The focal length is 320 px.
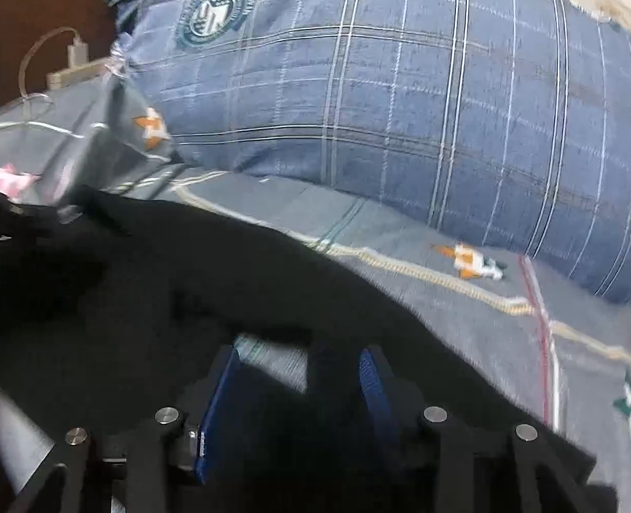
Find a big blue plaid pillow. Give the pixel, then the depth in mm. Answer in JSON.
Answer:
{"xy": [395, 98], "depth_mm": 373}

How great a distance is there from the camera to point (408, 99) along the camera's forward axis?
368mm

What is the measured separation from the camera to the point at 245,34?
15.75 inches

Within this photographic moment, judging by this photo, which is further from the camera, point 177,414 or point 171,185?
point 171,185

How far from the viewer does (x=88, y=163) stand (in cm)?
34.7

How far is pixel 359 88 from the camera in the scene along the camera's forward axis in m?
0.382

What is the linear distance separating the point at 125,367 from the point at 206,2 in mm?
568

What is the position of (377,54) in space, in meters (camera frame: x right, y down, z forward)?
(0.088, -0.272, 0.361)

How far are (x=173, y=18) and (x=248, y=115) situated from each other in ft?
0.903

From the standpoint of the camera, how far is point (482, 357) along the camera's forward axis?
0.217 metres

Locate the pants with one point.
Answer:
(200, 289)

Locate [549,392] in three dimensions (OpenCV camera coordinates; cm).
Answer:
(19.3, 10.6, 18.9)

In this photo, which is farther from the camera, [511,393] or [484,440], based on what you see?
[511,393]

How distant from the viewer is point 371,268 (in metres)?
0.291

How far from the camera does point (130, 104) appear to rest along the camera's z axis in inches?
17.20

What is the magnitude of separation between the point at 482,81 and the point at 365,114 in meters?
0.170

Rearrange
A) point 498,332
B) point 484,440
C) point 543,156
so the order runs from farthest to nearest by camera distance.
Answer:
point 543,156 → point 498,332 → point 484,440

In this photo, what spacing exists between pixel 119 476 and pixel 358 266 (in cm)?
25.5

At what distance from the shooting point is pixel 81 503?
37 millimetres
